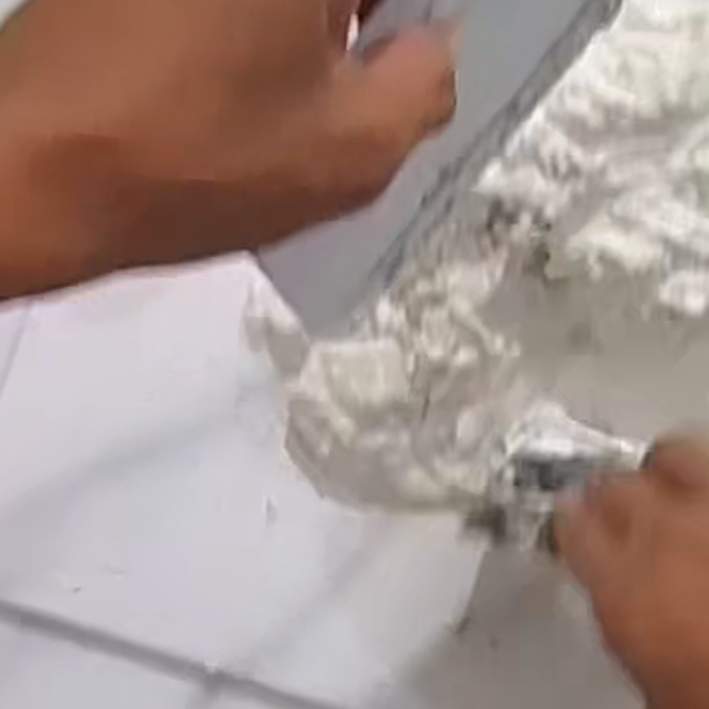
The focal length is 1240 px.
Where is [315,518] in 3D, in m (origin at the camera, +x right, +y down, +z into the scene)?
(-0.015, 0.065, 0.485)

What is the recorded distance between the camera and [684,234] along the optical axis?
451 millimetres

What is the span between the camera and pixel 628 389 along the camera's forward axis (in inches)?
19.33

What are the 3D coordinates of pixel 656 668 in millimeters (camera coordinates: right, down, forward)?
(82, 85, 334)

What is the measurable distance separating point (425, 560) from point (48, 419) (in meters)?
0.16

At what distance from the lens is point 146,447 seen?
0.49 m

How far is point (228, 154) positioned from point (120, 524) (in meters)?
0.28

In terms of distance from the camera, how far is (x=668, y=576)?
34.4cm

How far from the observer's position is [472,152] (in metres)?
0.36

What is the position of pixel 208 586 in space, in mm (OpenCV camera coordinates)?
(-57, 91, 480)

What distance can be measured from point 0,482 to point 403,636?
0.551 feet

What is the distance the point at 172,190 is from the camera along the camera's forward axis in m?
0.23

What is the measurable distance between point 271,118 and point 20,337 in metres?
0.28

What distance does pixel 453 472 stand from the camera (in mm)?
482

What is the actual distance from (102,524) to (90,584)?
2.3cm

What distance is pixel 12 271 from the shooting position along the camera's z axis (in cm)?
21.5

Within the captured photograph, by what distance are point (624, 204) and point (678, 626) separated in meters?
0.18

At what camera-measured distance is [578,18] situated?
0.36m
